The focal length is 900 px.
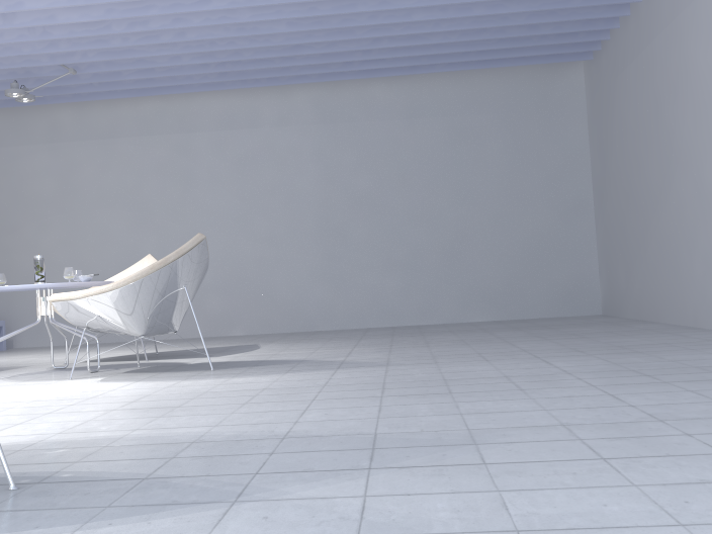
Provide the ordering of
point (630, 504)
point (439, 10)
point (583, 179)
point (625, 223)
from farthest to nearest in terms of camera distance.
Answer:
point (583, 179) > point (625, 223) > point (439, 10) > point (630, 504)

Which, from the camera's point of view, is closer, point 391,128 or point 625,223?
point 625,223

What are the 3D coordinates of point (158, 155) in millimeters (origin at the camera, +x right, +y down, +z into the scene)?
(-2069, -1169, 9287)

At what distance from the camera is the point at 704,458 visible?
1.89m

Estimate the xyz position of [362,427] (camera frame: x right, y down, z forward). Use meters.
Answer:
(0.02, 0.46, 2.56)

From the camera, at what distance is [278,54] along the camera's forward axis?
7727mm

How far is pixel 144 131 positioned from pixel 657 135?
16.9 ft

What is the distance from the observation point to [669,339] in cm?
524

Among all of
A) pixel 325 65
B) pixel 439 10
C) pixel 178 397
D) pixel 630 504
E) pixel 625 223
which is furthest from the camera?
pixel 325 65

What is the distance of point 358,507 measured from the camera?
1628 mm

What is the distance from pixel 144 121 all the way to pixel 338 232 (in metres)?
2.35

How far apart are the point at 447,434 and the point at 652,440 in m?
0.51

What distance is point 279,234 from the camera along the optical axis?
9.20 m

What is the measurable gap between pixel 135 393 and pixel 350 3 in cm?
386

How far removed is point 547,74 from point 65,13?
16.0 ft

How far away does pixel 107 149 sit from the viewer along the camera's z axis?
931 cm

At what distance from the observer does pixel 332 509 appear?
5.32ft

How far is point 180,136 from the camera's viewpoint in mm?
9277

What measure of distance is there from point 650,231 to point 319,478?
18.9 ft

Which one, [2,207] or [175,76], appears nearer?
[175,76]

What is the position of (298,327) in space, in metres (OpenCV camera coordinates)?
(-0.59, 0.61, 9.17)

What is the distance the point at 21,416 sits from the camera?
129 inches

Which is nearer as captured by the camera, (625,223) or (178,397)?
(178,397)
